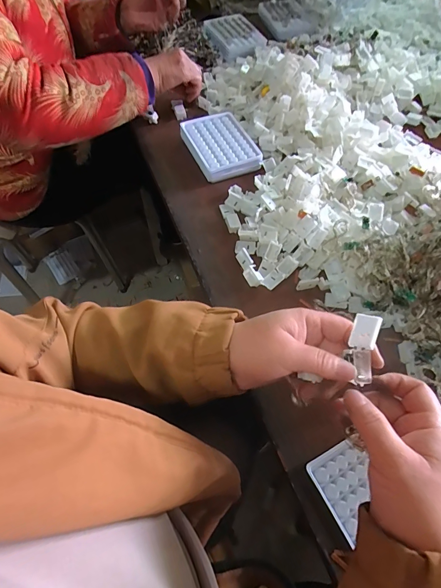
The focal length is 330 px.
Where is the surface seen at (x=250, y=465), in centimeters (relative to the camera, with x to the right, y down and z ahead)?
(8.9, 51.6, 98.7)

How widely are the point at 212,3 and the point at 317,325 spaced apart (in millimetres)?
961

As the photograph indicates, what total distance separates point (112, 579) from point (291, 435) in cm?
21.4

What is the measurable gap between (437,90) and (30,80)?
2.434ft

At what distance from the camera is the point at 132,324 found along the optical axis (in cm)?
31.4

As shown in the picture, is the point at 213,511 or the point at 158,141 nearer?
the point at 213,511

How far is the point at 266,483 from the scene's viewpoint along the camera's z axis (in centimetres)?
95.4

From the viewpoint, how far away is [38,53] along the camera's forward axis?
0.591 m

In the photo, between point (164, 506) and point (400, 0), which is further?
point (400, 0)

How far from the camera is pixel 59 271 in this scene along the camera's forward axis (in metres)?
1.364

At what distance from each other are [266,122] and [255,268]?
309 mm

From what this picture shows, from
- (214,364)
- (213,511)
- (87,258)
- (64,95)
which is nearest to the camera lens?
(214,364)

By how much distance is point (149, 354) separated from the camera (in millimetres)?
277

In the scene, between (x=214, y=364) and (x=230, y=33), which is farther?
(x=230, y=33)

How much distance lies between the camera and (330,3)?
0.771 m

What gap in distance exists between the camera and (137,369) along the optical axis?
284 millimetres

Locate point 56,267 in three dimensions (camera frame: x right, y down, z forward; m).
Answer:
(-0.680, -0.109, 1.361)

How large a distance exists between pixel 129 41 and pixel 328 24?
47.8 centimetres

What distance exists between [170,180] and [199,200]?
13.3cm

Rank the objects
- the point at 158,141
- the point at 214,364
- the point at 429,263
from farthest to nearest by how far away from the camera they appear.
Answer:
1. the point at 158,141
2. the point at 429,263
3. the point at 214,364

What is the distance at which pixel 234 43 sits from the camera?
0.716 metres

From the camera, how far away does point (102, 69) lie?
0.508 metres

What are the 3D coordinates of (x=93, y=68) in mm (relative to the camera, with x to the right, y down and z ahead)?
(-195, -347, 505)
